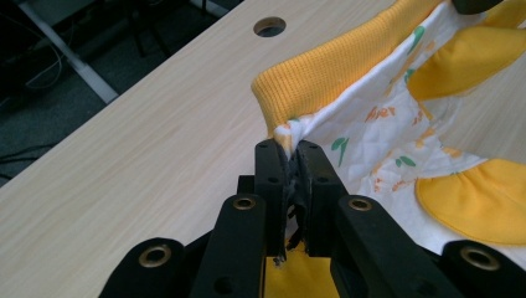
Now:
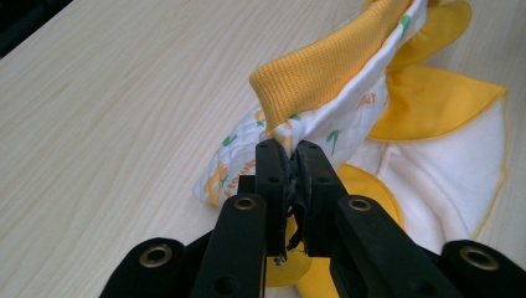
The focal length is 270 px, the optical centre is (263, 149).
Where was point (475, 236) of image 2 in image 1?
out of view
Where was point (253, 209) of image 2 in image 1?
on the gripper
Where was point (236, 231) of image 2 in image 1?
on the gripper
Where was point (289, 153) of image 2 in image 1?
moved
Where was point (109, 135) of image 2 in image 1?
[216, 185]
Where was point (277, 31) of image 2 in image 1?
hidden
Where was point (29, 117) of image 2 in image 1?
[145, 153]
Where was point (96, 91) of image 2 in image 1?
[204, 138]
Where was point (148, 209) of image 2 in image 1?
hidden
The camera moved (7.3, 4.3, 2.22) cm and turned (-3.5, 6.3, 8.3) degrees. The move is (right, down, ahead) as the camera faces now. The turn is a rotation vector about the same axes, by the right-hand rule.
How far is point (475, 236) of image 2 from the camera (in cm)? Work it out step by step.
Match in image 1: out of view, so can't triangulate
Estimated depth ≈ 18.7 cm
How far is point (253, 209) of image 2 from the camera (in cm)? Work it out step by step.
Match in image 1: it moves with the camera, so can't triangulate
Estimated depth ≈ 7.0 cm
